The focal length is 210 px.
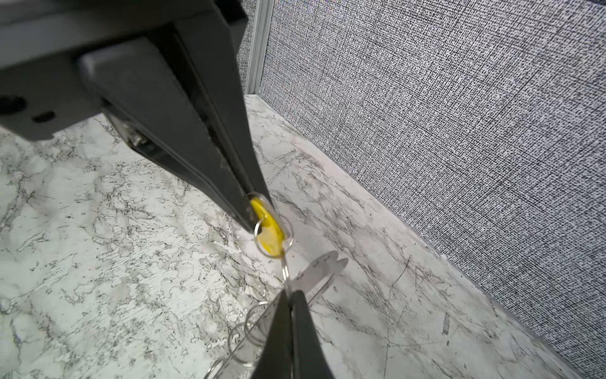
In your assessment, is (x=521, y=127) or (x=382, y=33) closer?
(x=521, y=127)

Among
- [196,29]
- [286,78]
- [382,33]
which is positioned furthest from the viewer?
[286,78]

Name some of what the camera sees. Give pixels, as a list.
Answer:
- thin wire ring (286, 272)
- flat grey plate (323, 271)

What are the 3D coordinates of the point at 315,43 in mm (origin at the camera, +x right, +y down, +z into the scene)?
(65, -388, 634)

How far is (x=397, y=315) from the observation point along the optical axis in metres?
0.353

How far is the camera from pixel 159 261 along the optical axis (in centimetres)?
30.6

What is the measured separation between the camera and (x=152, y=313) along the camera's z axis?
262mm

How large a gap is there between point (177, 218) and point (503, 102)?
61.9cm

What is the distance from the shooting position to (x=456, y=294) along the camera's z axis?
16.55 inches

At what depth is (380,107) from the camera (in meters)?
0.552

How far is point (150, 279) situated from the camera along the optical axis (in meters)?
0.287

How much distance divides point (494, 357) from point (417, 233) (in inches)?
9.72

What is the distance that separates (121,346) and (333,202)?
41.2cm

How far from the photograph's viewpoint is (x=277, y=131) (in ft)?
2.208

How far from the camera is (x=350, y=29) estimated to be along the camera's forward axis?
1.811ft

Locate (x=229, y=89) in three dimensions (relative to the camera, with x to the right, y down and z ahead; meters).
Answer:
(-0.025, -0.034, 0.083)

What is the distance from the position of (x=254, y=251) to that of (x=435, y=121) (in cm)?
46.6

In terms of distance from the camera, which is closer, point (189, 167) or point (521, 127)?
point (189, 167)
